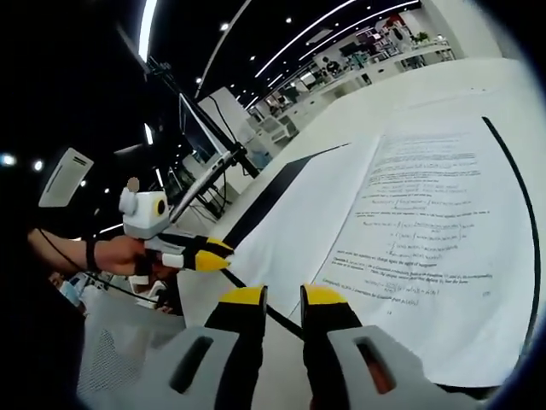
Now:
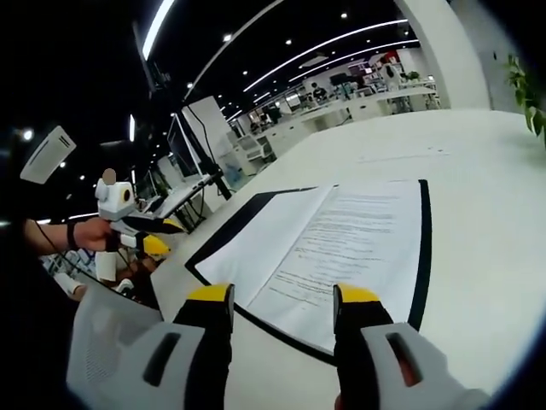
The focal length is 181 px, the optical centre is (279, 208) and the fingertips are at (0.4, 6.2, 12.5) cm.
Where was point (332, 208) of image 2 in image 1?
[391, 156]
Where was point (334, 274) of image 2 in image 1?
[428, 245]
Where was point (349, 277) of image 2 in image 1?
[454, 246]
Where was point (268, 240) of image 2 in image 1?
[312, 210]
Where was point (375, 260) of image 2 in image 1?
[480, 215]
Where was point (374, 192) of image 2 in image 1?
[437, 131]
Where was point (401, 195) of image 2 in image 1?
[469, 130]
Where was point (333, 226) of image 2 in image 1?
[401, 176]
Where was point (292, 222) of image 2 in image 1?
[340, 182]
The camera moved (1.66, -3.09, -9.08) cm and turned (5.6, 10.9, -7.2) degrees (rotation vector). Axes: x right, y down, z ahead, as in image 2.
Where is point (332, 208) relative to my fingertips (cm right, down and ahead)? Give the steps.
Same point in image 1: (391, 156)
Lens distortion: too large to triangulate
Depth ≈ 31.3 cm
Right of the camera = (x − centre x) × depth / focal length = (332 − 279) × 31.3 / 181 = 9.2 cm
Down from the camera = (y − centre y) × depth / focal length = (208 − 208) × 31.3 / 181 = 0.0 cm
Offset = (right, down, depth) − fingertips = (9.2, 0.0, 31.3) − (0.4, 6.2, 12.5) = (8.8, -6.2, 18.8) cm
If I closed now, would that point be between the fingertips? no
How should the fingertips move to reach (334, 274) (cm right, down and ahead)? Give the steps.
Same point in image 1: (428, 245)
Lens distortion: too large to triangulate
Depth ≈ 19.8 cm
Right of the camera ≈ 6.5 cm
Down from the camera ≈ 7.8 cm
Offset = (right, down, depth) − fingertips = (6.5, 7.8, 19.8) − (0.4, 6.2, 12.5) = (6.1, 1.6, 7.3) cm
If I closed now, would that point be between the fingertips? no
